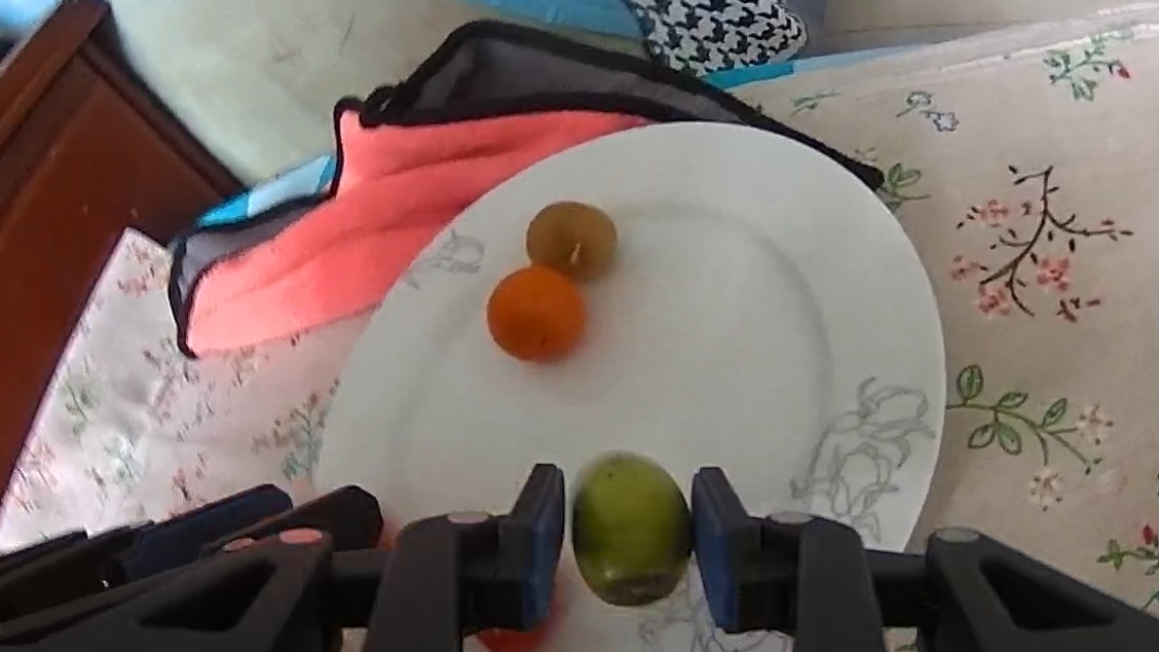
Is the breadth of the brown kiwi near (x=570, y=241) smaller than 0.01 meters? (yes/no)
no

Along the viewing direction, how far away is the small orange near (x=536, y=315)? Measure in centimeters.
Roughly 22.7 centimeters from the viewpoint.

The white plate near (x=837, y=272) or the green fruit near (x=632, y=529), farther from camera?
The more distant is the white plate.

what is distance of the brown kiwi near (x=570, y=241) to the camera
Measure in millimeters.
Somewhere near 238 millimeters.

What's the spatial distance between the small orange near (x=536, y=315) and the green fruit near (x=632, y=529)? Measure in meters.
About 0.107 meters, straight-line.

